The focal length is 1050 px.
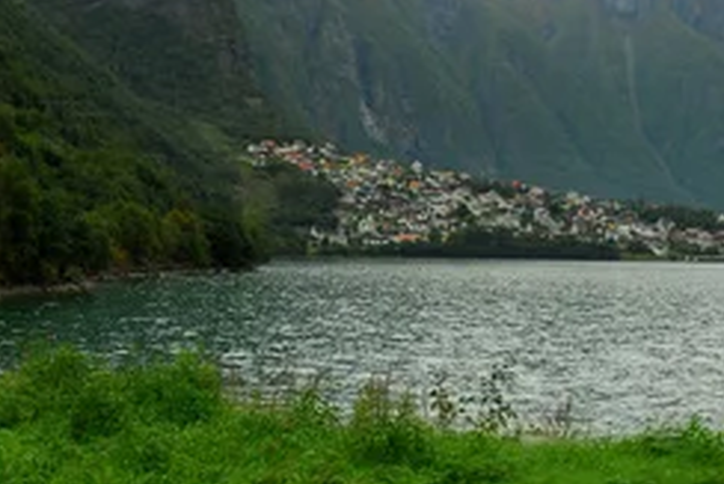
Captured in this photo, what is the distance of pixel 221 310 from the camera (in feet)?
238

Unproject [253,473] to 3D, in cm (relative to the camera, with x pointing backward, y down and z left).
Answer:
(-1285, 289, 135)

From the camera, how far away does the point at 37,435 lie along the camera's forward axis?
13.9m

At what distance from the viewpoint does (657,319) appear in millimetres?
80890

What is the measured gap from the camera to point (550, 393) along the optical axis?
127 feet

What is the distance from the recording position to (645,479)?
44.4 ft

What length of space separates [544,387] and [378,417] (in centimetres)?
2551

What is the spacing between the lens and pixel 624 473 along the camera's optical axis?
45.9 ft

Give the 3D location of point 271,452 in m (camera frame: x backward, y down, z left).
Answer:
(-14.43, 2.95, 1.27)

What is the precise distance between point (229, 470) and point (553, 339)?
1955 inches

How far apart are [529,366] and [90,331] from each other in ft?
76.0

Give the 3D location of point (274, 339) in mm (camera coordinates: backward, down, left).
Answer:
(-54257, 5141, 4581)

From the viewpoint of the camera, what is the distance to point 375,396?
58.1ft

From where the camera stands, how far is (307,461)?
44.5ft

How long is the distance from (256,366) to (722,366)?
76.2ft

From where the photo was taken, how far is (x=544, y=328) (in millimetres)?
68905

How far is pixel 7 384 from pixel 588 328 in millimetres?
57041
